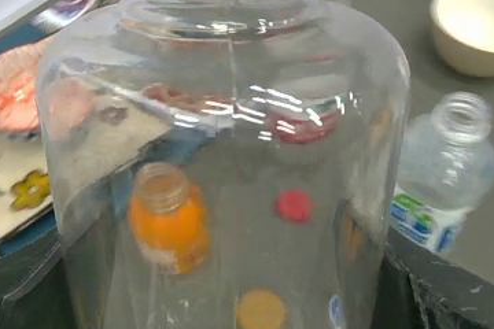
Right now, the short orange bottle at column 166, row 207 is 7 centimeters from the gripper tips.
